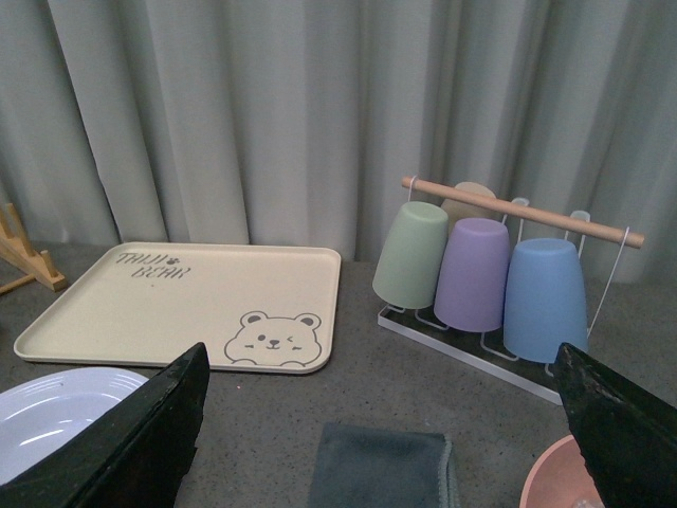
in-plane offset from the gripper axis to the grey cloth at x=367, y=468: right by 0.016 m / down by 0.270 m
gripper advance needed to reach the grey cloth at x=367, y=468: 0.149 m
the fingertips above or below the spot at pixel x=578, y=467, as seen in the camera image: above
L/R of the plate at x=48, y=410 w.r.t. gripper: left
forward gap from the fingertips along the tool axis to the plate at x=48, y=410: 0.201 m
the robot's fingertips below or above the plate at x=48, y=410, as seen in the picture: above
